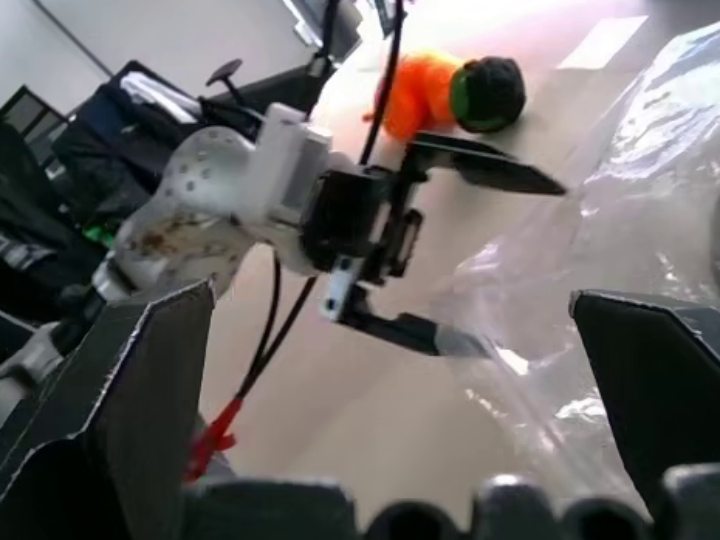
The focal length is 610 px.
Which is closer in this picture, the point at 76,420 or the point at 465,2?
the point at 76,420

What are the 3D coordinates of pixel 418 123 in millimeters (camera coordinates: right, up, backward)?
(51, 128, -535)

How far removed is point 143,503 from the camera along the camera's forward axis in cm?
6.8

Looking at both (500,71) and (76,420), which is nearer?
(76,420)

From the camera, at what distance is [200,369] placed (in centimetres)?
9.9

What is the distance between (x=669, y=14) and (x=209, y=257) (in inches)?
13.46

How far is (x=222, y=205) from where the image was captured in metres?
0.32

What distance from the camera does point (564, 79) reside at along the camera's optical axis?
45.4 cm

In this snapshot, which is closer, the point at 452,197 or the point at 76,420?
the point at 76,420

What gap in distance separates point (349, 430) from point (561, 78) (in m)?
0.30

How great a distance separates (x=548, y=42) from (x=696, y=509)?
51.9 centimetres

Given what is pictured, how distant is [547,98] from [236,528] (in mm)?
454

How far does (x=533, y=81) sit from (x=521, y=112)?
4.0 centimetres

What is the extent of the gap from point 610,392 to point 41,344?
15.22 inches

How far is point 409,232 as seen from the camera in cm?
29.4

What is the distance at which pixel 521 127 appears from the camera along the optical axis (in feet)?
1.47

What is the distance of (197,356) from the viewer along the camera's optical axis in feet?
0.32

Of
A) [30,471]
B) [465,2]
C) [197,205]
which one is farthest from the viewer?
[465,2]

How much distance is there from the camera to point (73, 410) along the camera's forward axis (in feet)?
0.20

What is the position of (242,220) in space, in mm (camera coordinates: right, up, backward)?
(-60, 25, -312)

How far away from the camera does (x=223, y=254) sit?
34.0 centimetres

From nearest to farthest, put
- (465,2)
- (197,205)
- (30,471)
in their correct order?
(30,471)
(197,205)
(465,2)

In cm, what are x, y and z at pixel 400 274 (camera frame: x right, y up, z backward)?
(2.0, -0.2, -30.0)
